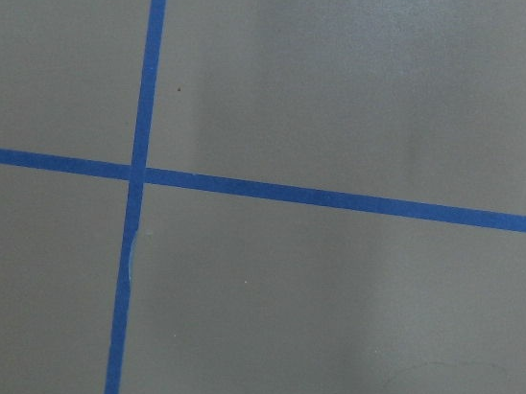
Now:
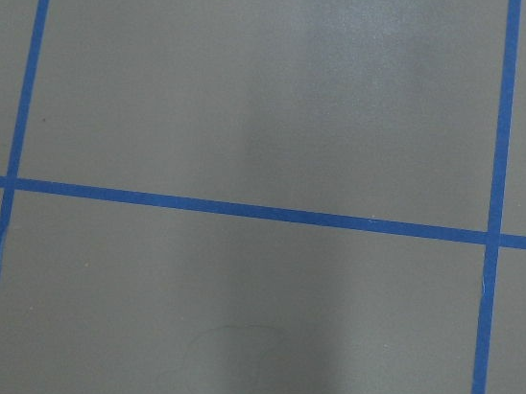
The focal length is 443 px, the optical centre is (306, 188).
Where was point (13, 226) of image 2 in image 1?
[145, 231]
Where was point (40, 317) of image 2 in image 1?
[187, 347]
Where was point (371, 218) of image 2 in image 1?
out of view
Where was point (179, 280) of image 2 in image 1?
[369, 303]
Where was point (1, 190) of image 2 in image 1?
[126, 183]
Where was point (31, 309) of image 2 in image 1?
[173, 336]
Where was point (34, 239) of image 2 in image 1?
[173, 248]
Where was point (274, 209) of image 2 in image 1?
[497, 213]
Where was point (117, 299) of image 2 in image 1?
[287, 326]
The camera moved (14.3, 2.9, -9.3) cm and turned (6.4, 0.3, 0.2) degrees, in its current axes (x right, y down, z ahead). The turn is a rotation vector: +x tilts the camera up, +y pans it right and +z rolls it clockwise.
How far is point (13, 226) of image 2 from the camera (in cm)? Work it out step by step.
In image 1: (145, 231)
Lens distortion: small
Corrected for the turn = (145, 231) rotated by (-6.4, -0.3, -0.2) degrees = (140, 282)
Parallax in x = 140 - 13 = 127 px
Pixels from centre = 140 - 306 = -166 px
Depth = (focal length * move right - pixels from centre * move ahead) / parallax = (443 * 14.3 - (-166) * (-9.3)) / 127 = (6334.9 - 1543.8) / 127 = 4791.1 / 127 = 37.7 cm
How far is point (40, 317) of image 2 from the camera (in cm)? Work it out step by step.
In image 1: (187, 347)
Lens distortion: small
Corrected for the turn = (187, 347) rotated by (-6.4, -0.3, -0.2) degrees = (179, 406)
Parallax in x = 179 - 40 = 139 px
Pixels from centre = 179 - 306 = -127 px
Depth = (focal length * move right - pixels from centre * move ahead) / parallax = (443 * 14.3 - (-127) * (-9.3)) / 139 = (6334.9 - 1181.1) / 139 = 5153.8 / 139 = 37.1 cm
